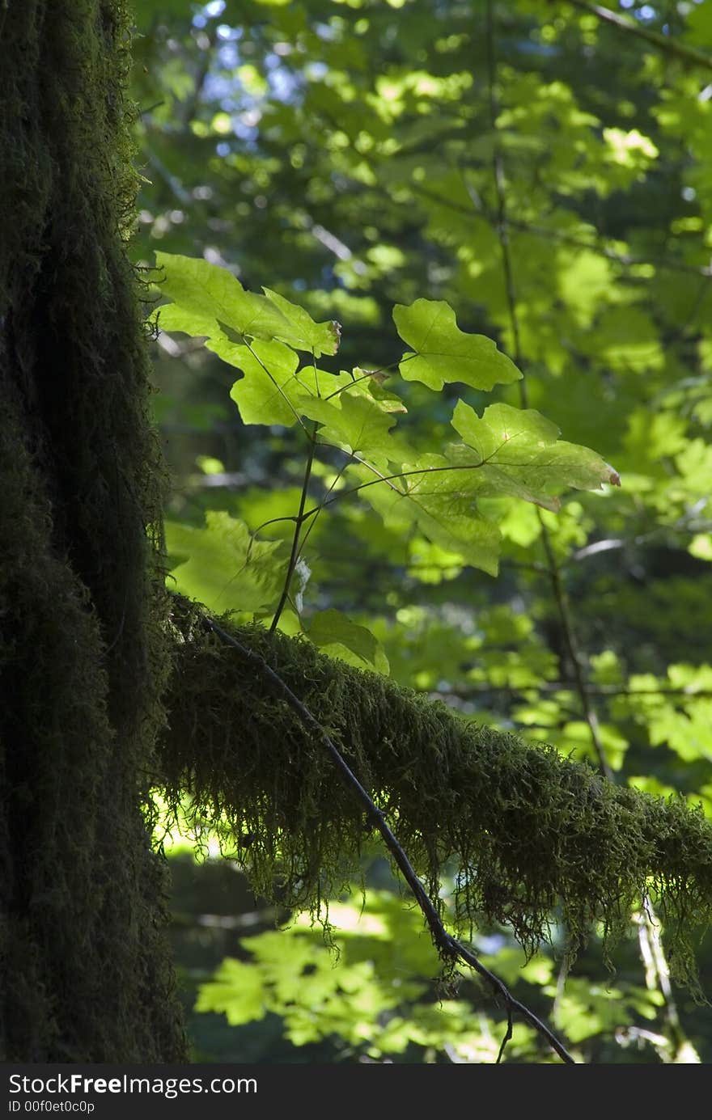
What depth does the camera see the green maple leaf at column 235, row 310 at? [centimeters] 120.5 cm.
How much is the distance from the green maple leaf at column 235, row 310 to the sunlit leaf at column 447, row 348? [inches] 7.2 in.
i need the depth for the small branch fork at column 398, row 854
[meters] 1.136 m.
